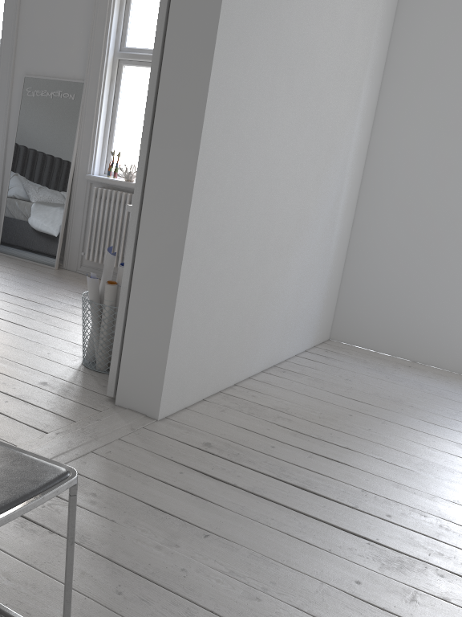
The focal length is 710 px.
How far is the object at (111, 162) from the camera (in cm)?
574.6
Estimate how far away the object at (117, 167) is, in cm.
569.1
